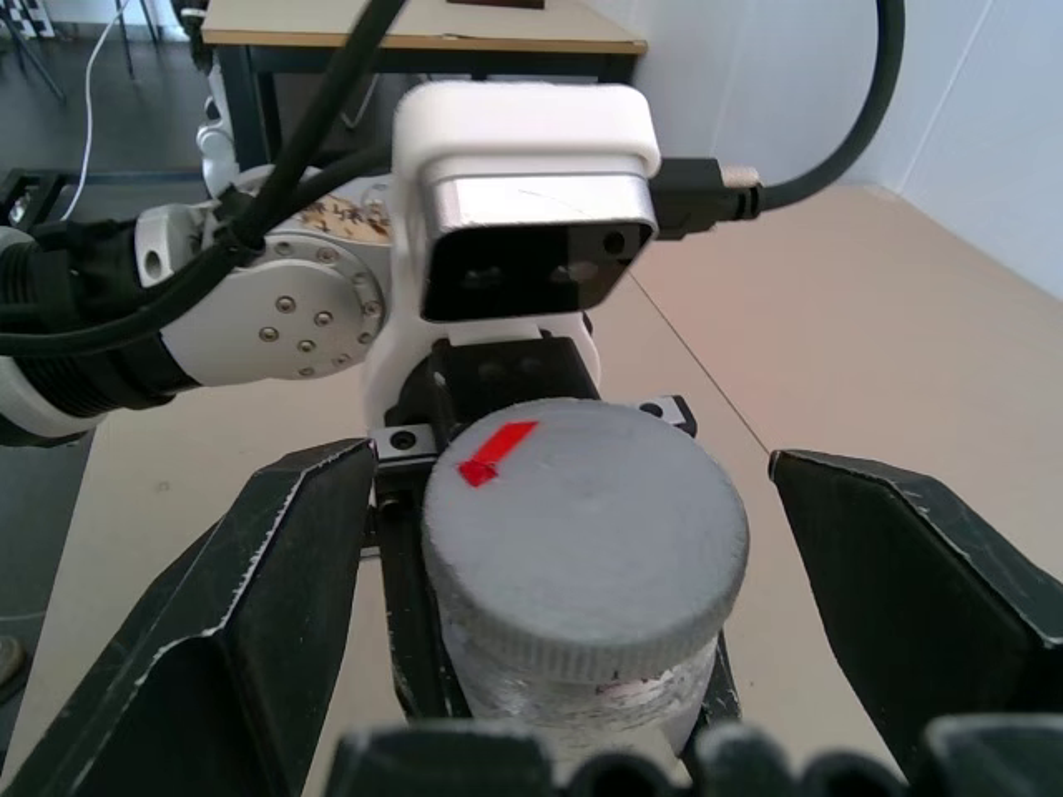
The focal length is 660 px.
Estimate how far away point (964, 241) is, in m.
0.689
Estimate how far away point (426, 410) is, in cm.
15.2
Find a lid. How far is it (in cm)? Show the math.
Position in the image: (582, 540)
Endpoints: (424, 540), (746, 540)
Span in pixels = 746 - 424 = 322 px
Physical span ≈ 4.4 cm
Depth = focal length × physical span / span in pixels = 660 × 4.4 / 322 = 9.0 cm
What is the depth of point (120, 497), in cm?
33.1
